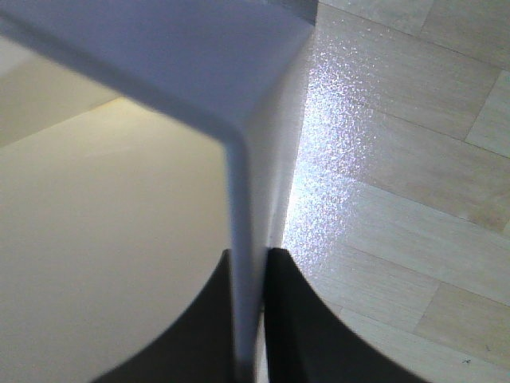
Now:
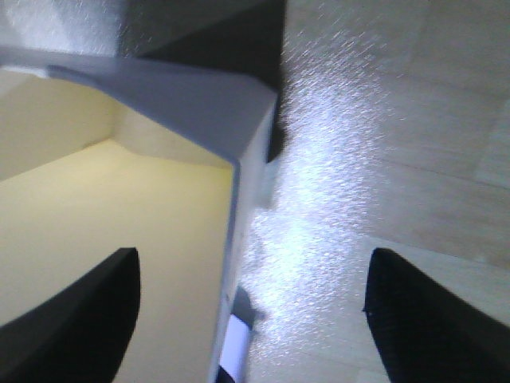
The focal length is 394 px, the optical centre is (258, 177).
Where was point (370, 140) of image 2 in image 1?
[378, 94]
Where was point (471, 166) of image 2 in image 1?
[466, 129]
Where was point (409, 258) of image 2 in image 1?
[400, 208]
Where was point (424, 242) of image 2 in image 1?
[415, 195]
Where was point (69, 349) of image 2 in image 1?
on the gripper
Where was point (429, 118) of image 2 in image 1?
[436, 80]
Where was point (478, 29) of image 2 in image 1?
[488, 4]
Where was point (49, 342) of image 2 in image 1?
on the gripper
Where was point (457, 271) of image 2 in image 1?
[440, 224]
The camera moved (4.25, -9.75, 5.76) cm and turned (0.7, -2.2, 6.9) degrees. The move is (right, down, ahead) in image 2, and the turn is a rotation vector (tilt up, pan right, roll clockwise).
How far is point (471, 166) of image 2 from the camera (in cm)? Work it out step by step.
In image 1: (466, 129)
Lens distortion: small
Without the rotation = (466, 129) rotated by (-0.7, 2.2, -6.9) degrees = (478, 107)
Disparity in y = 107 - 166 = -59 px
Pixels from centre = 107 - 177 = -70 px
Depth = (focal length * move down - pixels from centre * move ahead) / disparity = (394 * (-9.75) - (-70) * 5.76) / (-59) = (-3841.5 - (-403.2)) / (-59) = -3438.3 / (-59) = 58.3 cm
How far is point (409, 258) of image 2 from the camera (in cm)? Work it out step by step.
In image 1: (400, 208)
Lens distortion: small
Without the rotation = (400, 208) rotated by (-0.7, 2.2, -6.9) degrees = (420, 195)
Disparity in y = 195 - 258 = -63 px
Pixels from centre = 195 - 177 = 18 px
Depth = (focal length * move down - pixels from centre * move ahead) / disparity = (394 * (-9.75) - 18 * 5.76) / (-63) = (-3841.5 - 103.68) / (-63) = -3945.18 / (-63) = 62.6 cm
